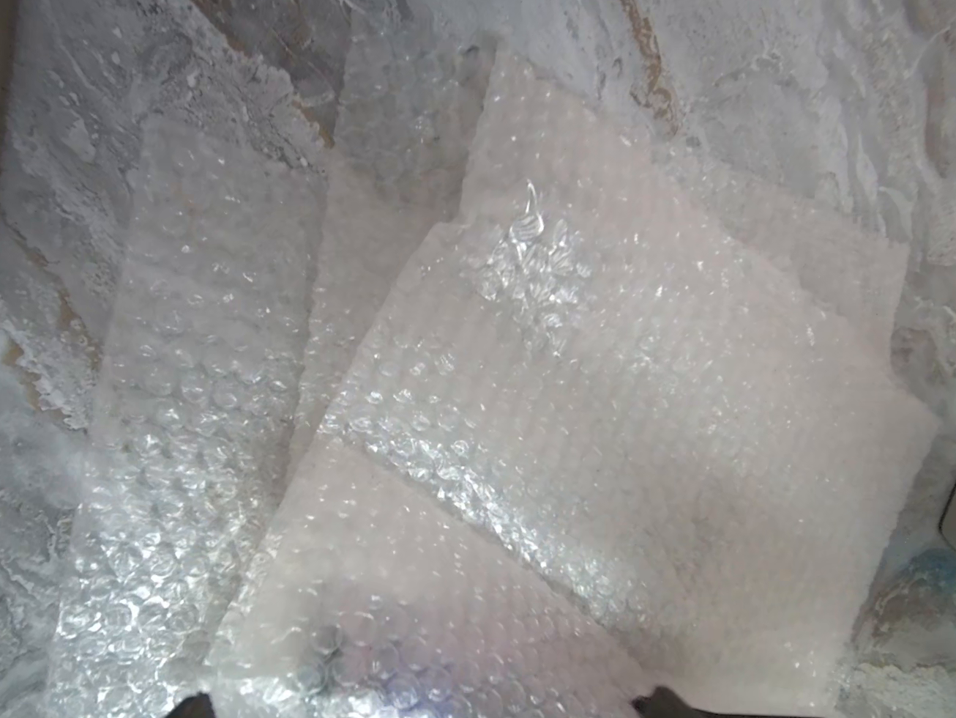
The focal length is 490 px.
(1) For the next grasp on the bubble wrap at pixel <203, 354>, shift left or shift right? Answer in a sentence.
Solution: For alignment with the bubble wrap at pixel <203, 354>, the direction of travel is left.
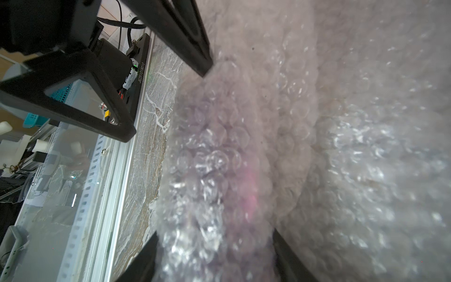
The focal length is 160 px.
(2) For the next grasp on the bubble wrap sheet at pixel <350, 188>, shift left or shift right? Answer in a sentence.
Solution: For alignment with the bubble wrap sheet at pixel <350, 188>, the direction of travel is right.
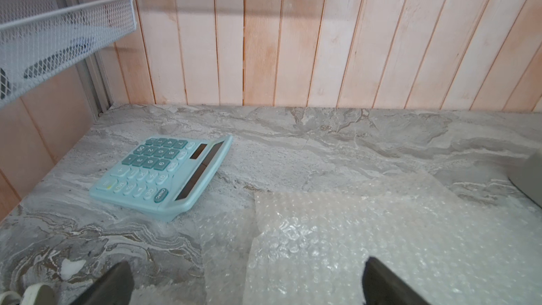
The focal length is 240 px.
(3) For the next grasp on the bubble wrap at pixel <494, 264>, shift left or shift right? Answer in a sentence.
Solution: For alignment with the bubble wrap at pixel <494, 264>, the direction of travel is right.
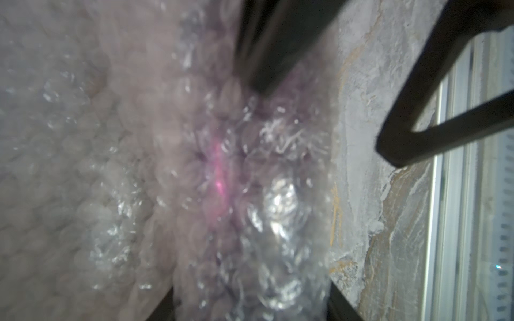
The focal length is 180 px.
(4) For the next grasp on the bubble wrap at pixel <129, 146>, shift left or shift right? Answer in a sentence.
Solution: For alignment with the bubble wrap at pixel <129, 146>, the direction of travel is left.
